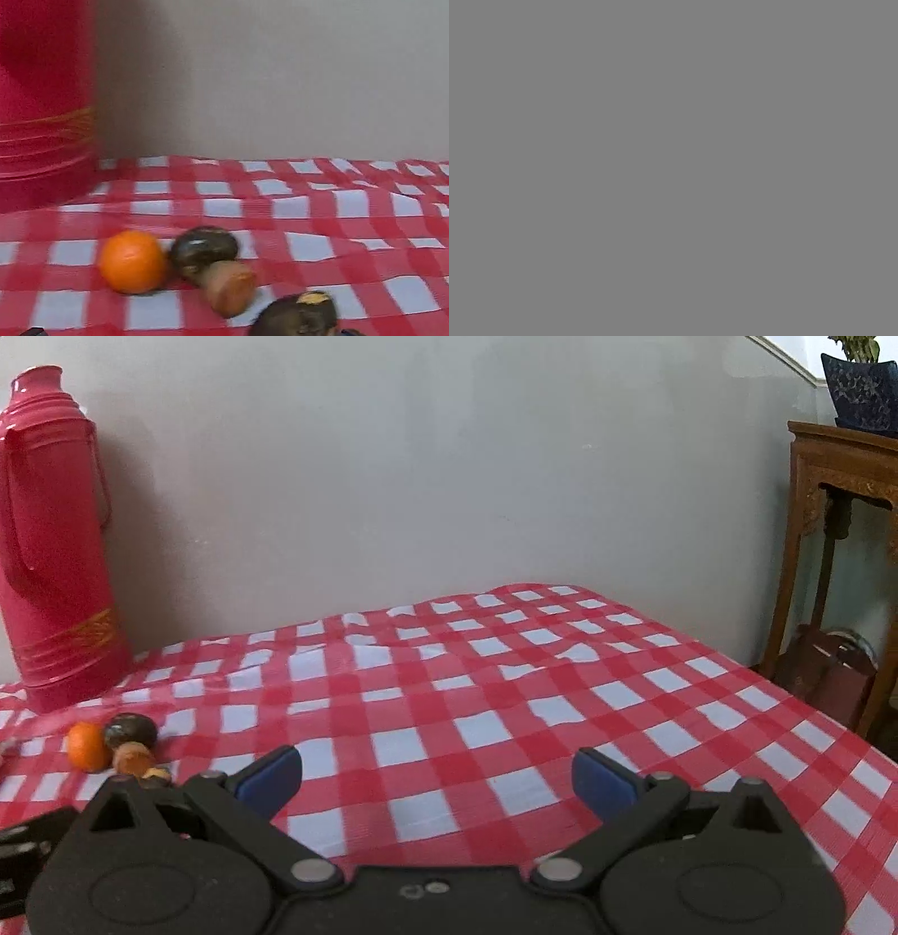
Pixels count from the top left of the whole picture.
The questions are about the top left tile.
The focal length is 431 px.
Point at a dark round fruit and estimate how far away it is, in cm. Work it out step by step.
Position in the image: (203, 250)
Edge pixels: (172, 269), (230, 233)
Apparent size = √((230 - 172)² + (269 - 233)²) = 68 px
Physical size ≈ 4.1 cm
Depth = focal length · physical size / apparent size = 431 · 4.1 / 68 = 26.0 cm
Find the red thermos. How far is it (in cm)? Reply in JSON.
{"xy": [19, 34], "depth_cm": 27.4}
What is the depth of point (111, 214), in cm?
34.1
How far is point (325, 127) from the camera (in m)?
0.505
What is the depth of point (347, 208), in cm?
35.7
